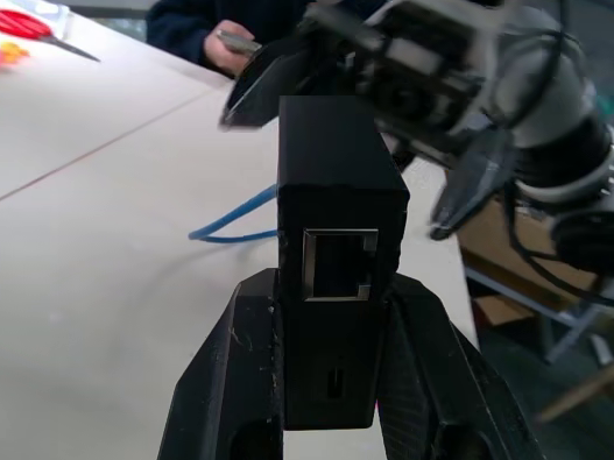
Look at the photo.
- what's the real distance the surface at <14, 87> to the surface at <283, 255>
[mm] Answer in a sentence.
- The surface at <14, 87> and the surface at <283, 255> are 501 millimeters apart.
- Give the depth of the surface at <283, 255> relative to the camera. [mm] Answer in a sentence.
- The camera is separated from the surface at <283, 255> by 78 millimeters.
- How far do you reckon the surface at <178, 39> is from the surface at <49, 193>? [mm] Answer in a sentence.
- The Euclidean distance from the surface at <178, 39> to the surface at <49, 193> measures 535 millimeters.
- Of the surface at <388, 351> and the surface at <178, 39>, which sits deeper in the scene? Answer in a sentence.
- Between the surface at <388, 351> and the surface at <178, 39>, the more distant from the lens is the surface at <178, 39>.
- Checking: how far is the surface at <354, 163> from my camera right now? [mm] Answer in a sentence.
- Seen from the camera, the surface at <354, 163> lies at a depth of 81 millimeters.
